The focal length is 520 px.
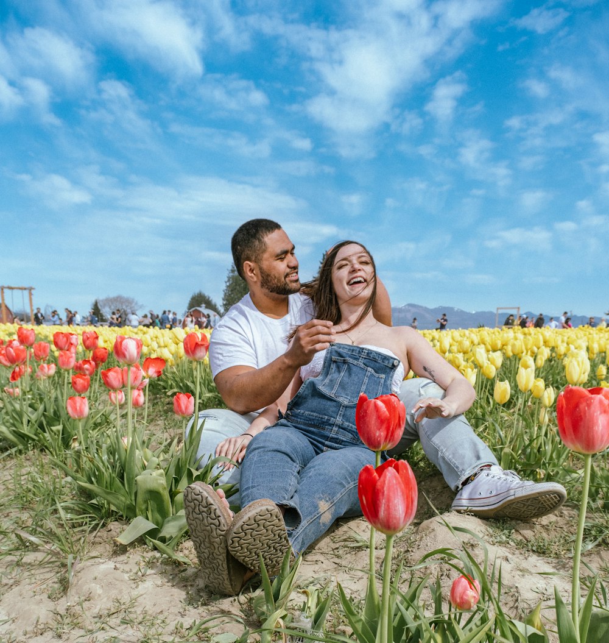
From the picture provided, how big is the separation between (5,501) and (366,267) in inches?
92.7

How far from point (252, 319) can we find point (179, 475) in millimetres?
1266

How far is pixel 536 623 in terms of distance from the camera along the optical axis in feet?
4.08

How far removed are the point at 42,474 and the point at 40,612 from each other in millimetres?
1223

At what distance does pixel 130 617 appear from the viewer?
1820mm

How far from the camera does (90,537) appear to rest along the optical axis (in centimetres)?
236

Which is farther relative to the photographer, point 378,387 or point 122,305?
point 122,305

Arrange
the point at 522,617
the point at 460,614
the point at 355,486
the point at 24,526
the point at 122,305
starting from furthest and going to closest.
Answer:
the point at 122,305, the point at 24,526, the point at 355,486, the point at 522,617, the point at 460,614

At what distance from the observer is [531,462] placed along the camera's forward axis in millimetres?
2600

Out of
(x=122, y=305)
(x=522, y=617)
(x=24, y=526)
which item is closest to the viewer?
(x=522, y=617)

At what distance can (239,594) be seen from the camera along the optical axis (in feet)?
6.23

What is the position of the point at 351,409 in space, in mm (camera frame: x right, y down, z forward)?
(223, 420, 2494)

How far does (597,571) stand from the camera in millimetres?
1967

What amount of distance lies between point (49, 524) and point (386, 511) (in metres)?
1.97

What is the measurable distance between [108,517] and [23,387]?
89.1 inches

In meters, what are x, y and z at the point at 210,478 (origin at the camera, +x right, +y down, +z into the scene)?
(-0.44, 0.73, 2.43)

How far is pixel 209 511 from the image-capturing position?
1731 millimetres

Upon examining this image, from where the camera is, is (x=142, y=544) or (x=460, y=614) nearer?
(x=460, y=614)

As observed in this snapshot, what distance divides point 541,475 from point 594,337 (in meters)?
3.48

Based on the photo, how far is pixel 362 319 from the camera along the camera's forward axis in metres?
2.97

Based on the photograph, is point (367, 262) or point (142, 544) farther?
point (367, 262)

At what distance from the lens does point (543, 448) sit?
2.61 m

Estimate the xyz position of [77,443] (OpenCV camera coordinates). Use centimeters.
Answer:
(-137, 73, 312)
